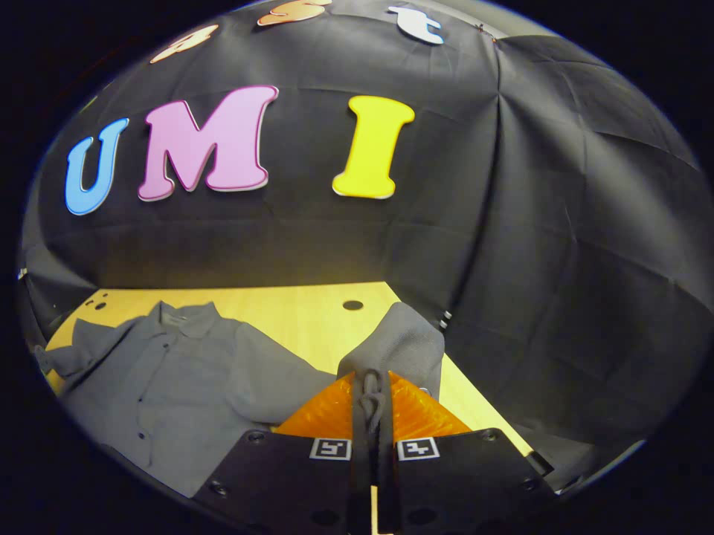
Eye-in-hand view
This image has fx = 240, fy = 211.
[request] Could you estimate how far the surface at (278, 178) is from the camera?
A) 0.509 m
B) 2.241 m
C) 1.068 m
D) 0.243 m
[reply] A
[request] closest to cam between the surface at (510, 382) and the surface at (406, 94)?
A) the surface at (406, 94)
B) the surface at (510, 382)
[reply] A
[request] What's the camera depth reading for the surface at (544, 317)?
A) 0.876 m
B) 0.256 m
C) 0.474 m
D) 0.139 m
[reply] C
[request] please estimate depth for the surface at (292, 316)
A) 0.314 m
B) 0.964 m
C) 0.550 m
D) 0.179 m
[reply] C
